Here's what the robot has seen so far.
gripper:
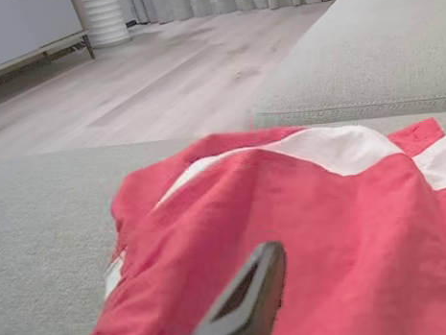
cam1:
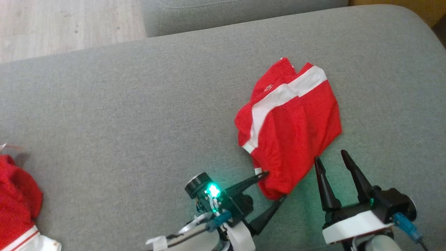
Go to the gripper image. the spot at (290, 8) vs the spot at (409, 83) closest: spot at (409, 83)
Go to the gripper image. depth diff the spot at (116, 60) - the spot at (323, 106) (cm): 245.2
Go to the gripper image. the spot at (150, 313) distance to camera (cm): 17.6
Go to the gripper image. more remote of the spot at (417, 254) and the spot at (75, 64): spot at (75, 64)
